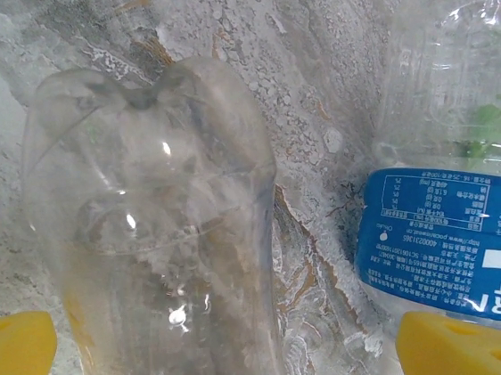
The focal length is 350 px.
**Question:** Is the blue-labelled bottle at x=428, y=253 sitting left or right of the fingertips?
(A) right
(B) left
**Answer:** (A) right

**Question:** Ignoring left-right and up-down, how far ahead of the fingers along the tool axis is the blue-labelled bottle at x=428, y=253?
(A) 4 in
(B) 2 in
(C) 1 in
**Answer:** (C) 1 in

